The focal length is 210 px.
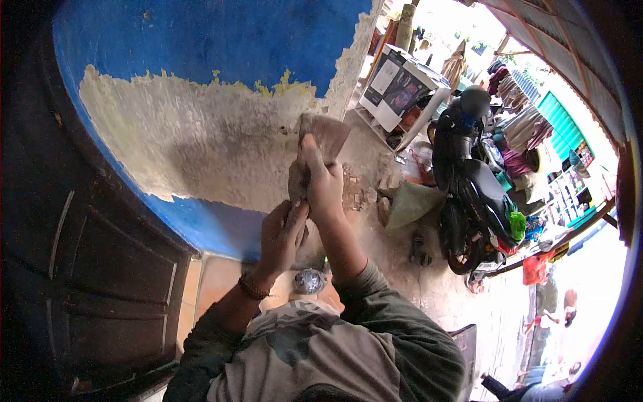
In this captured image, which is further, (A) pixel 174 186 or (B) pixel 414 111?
(B) pixel 414 111

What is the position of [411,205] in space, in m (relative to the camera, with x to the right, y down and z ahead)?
(0.773, 0.092, 1.568)

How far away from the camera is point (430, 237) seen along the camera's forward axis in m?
1.552

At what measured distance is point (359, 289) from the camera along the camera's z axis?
12.67 inches

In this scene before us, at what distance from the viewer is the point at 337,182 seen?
273mm

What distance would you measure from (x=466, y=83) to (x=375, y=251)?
2.663m

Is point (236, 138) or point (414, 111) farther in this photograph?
point (414, 111)

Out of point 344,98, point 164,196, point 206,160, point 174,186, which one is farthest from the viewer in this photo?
point 164,196

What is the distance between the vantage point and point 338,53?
0.623 feet

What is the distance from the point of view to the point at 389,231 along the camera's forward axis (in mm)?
1529

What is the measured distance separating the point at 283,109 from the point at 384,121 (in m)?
1.894

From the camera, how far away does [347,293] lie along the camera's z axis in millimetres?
335

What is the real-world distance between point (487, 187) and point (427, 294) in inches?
37.80

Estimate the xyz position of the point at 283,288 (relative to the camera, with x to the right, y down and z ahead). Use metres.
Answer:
(-0.216, 0.607, 1.221)

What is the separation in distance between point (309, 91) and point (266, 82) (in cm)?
5.5

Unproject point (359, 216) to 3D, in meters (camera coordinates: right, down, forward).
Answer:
(0.326, 0.175, 1.572)

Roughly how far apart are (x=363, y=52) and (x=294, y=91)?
0.333 ft

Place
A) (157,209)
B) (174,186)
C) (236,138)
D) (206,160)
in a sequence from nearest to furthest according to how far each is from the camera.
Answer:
1. (236,138)
2. (206,160)
3. (174,186)
4. (157,209)

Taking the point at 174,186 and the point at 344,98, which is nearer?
the point at 344,98

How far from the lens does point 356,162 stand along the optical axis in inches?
70.63

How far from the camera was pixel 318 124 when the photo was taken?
0.274m

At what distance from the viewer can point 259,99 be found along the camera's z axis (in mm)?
252

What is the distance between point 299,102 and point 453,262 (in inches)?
75.40
